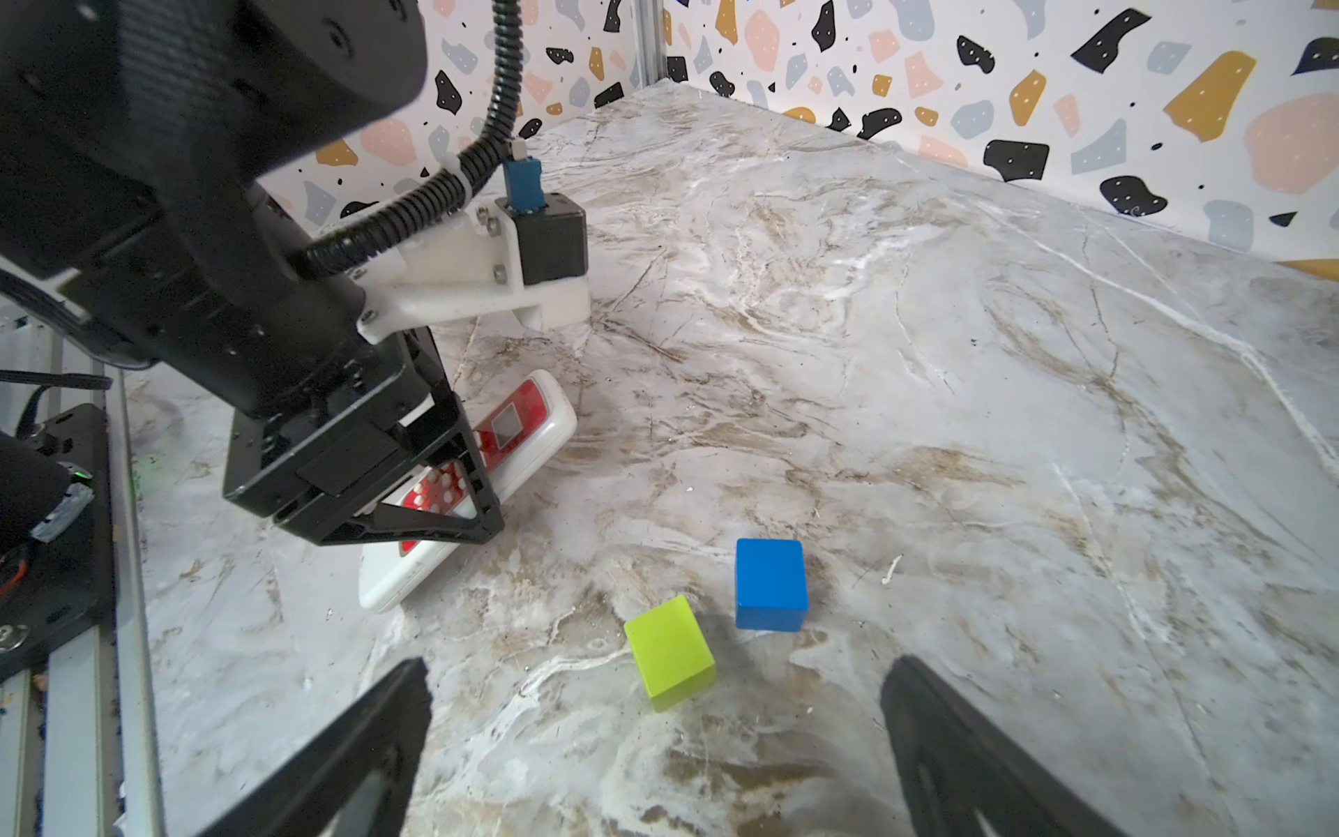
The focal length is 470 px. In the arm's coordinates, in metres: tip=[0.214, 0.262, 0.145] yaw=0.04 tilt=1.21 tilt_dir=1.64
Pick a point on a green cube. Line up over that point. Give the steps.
Green cube: pixel (671, 652)
Spot straight below the gripper: (684, 779)
Gap right in the picture ~ -0.003 m
Gap up in the picture ~ 0.037 m
Picture right, in the arm's axes = (cos(yaw), sin(yaw)) = (cos(0.04), sin(0.04)) = (0.999, 0.040)
Picture up, in the arm's axes = (-sin(yaw), cos(yaw)) = (-0.040, 0.999)
Move = gap right * picture right + gap up * picture up = -0.003 * (0.999, 0.040) + 0.037 * (-0.040, 0.999) = (-0.004, 0.037) m
Goal = tip + move = (0.214, 0.262) + (-0.004, 0.037) = (0.210, 0.299) m
Length of the move = sqrt((-0.004)**2 + 0.037**2) = 0.037 m
Lined up before moving (within 0.02 m)? 0.037 >= 0.02, so no
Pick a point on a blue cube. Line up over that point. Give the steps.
Blue cube: pixel (769, 582)
Spot straight below the gripper: (684, 779)
Gap right in the picture ~ 0.041 m
Gap up in the picture ~ 0.061 m
Picture right, in the arm's axes = (cos(yaw), sin(yaw)) = (cos(0.04), sin(0.04)) = (0.999, 0.040)
Picture up, in the arm's axes = (-sin(yaw), cos(yaw)) = (-0.040, 0.999)
Move = gap right * picture right + gap up * picture up = 0.041 * (0.999, 0.040) + 0.061 * (-0.040, 0.999) = (0.039, 0.063) m
Goal = tip + move = (0.214, 0.262) + (0.039, 0.063) = (0.253, 0.325) m
Length of the move = sqrt(0.039**2 + 0.063**2) = 0.074 m
Lined up before moving (within 0.02 m)? 0.074 >= 0.02, so no
